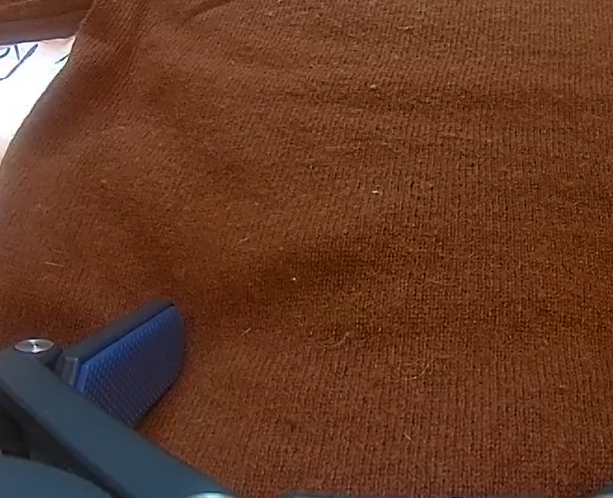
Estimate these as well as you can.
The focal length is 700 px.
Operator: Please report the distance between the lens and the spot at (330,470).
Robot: 4.7 inches.
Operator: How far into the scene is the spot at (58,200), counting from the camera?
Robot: 6.5 inches.
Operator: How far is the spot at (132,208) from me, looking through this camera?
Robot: 6.5 inches.
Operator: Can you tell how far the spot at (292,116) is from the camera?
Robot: 7.1 inches.
